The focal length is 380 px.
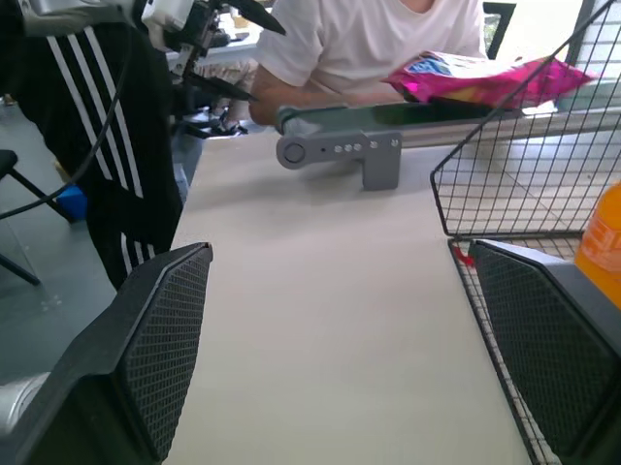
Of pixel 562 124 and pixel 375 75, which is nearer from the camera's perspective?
pixel 562 124

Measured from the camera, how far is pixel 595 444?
6.1 centimetres

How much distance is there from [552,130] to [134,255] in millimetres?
811

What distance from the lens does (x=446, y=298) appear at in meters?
0.33

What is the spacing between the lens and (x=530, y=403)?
0.07 m

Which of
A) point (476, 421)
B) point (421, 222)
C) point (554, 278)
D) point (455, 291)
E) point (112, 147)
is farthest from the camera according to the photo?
point (112, 147)

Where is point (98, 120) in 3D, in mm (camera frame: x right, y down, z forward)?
(-353, -190, 648)

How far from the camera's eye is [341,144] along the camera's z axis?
1.445 ft

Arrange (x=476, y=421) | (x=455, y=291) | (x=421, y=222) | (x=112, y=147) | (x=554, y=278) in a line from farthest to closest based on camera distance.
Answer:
(x=112, y=147), (x=421, y=222), (x=455, y=291), (x=476, y=421), (x=554, y=278)

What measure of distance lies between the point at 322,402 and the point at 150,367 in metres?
0.21

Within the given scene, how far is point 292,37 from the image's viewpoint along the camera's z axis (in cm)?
69.5

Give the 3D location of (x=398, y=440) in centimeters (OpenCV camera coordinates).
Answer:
(5.7, 12.7, 23.1)

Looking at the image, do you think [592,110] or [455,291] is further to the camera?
[592,110]

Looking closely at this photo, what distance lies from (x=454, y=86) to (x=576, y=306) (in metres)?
0.48

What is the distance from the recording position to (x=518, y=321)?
79mm

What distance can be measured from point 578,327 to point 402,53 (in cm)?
81.0

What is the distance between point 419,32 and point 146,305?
84.2cm

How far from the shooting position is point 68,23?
384mm

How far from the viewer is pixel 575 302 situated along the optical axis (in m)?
0.07

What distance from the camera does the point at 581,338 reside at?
0.06 meters

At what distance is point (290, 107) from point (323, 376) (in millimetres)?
370

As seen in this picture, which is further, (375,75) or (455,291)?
(375,75)

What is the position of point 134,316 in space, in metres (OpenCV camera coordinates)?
(-0.029, 0.014, 0.064)
